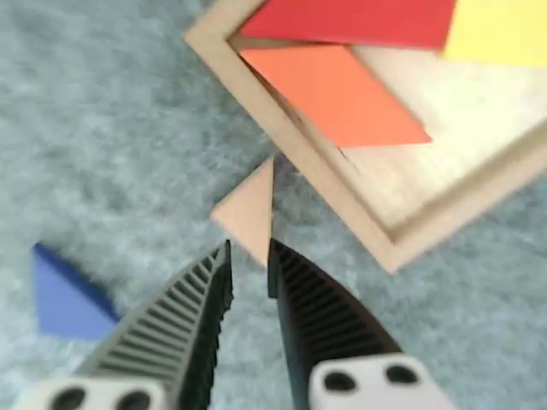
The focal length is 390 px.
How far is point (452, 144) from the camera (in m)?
0.149
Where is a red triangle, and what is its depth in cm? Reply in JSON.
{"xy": [359, 18], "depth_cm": 12.4}
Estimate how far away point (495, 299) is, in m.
0.180
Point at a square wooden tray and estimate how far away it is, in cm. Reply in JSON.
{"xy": [342, 184], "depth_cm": 15.3}
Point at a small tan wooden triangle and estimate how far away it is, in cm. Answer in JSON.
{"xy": [247, 212], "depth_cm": 14.9}
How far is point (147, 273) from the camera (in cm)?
17.3
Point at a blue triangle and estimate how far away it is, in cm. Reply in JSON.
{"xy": [59, 295], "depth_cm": 16.4}
